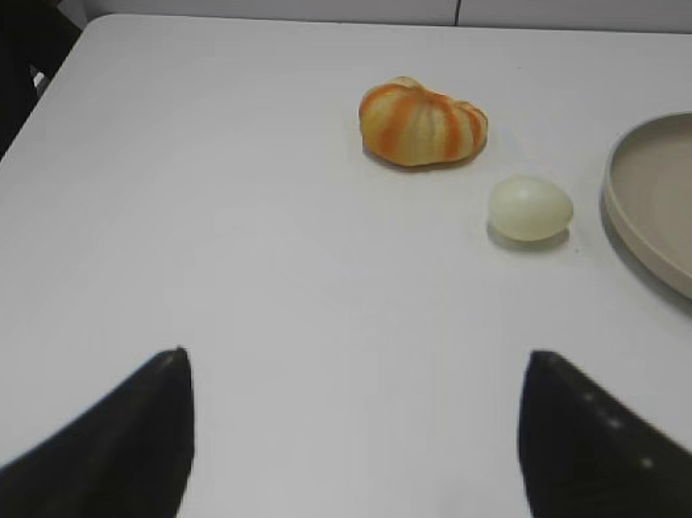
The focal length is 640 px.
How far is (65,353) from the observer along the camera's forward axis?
40.3cm

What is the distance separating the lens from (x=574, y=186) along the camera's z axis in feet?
1.684

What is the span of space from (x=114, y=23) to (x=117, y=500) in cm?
69.2

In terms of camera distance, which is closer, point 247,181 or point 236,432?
point 236,432

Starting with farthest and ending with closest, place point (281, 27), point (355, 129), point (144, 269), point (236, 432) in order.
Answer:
1. point (281, 27)
2. point (355, 129)
3. point (144, 269)
4. point (236, 432)

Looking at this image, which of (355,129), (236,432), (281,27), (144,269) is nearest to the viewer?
(236,432)

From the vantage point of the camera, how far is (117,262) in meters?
0.457

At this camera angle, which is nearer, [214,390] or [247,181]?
[214,390]

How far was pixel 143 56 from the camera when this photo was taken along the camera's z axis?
0.640 m

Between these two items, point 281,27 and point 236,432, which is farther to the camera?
point 281,27

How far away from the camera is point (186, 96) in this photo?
1.945 feet

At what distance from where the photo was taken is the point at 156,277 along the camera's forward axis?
1.460ft

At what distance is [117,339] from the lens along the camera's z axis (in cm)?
41.0

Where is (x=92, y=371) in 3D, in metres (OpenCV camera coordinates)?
(-0.152, 0.067, 0.395)

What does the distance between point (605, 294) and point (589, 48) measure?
1.080ft

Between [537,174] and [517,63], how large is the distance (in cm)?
16.6

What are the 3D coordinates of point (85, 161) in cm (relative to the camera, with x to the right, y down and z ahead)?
(-21.4, -8.0, 53.0)

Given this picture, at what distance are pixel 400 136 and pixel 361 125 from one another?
40mm

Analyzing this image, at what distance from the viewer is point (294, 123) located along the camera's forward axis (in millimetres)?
568

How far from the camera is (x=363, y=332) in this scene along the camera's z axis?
41.6 cm

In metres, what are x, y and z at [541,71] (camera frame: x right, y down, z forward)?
(0.190, -0.182, 0.624)

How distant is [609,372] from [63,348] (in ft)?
1.094

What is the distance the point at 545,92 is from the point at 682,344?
28.2cm
